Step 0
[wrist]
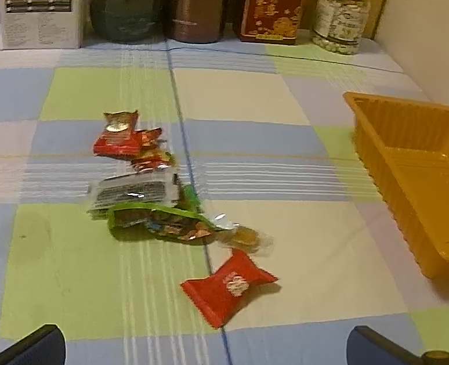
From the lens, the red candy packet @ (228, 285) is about 330 millimetres away.
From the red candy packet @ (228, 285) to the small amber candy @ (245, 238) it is 67 millimetres.
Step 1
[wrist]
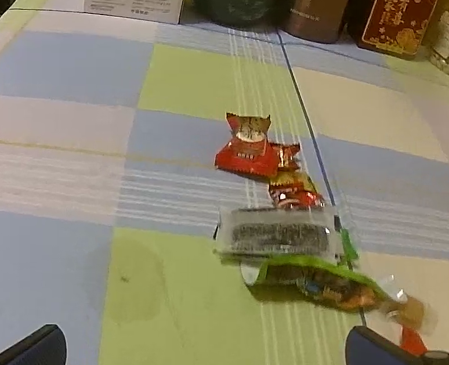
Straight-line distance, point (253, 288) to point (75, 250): 121 millimetres.
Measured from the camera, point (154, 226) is 302 millimetres away.
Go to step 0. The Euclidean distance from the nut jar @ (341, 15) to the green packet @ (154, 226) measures 575 millimetres.
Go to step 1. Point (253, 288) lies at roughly 282 millimetres from the camera.
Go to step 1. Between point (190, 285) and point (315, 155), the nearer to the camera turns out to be point (190, 285).
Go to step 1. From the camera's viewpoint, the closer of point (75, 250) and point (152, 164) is point (75, 250).
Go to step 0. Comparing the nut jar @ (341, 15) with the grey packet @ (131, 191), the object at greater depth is the nut jar.
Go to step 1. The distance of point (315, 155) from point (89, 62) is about 257 millimetres.
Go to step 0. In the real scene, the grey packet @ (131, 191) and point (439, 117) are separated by 429 millimetres, point to point.
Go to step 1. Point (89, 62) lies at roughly 445 millimetres from the camera.
